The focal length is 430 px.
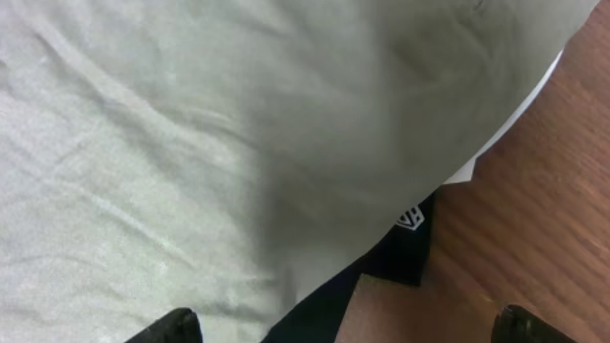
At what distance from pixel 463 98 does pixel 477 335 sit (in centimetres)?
11.9

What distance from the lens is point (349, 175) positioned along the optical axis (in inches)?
7.06

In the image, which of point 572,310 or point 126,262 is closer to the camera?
point 126,262

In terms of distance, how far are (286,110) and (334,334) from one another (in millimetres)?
110

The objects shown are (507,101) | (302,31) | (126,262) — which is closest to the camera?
(126,262)

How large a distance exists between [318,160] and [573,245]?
0.499 ft

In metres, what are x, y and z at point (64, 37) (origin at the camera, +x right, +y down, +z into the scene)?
(-0.093, -0.052, 0.177)

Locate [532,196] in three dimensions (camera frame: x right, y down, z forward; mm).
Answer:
(123, 14, 221)

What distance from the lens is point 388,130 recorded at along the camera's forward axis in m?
0.18

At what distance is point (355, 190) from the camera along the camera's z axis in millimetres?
181

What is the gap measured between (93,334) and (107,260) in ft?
0.09

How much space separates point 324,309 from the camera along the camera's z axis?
206mm

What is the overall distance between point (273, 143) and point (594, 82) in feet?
0.64

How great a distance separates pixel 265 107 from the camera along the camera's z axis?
172 mm

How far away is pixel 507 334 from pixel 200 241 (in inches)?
4.35

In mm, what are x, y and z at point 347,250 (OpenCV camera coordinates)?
(19, 35, 189)

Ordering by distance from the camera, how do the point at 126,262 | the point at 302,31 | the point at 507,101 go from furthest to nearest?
1. the point at 507,101
2. the point at 302,31
3. the point at 126,262

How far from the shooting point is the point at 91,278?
0.529 feet

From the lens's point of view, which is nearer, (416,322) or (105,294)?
(105,294)

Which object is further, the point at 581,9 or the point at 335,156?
the point at 581,9

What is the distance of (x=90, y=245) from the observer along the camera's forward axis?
0.532 feet

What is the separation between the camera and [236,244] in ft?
0.54

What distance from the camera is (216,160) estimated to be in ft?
0.54
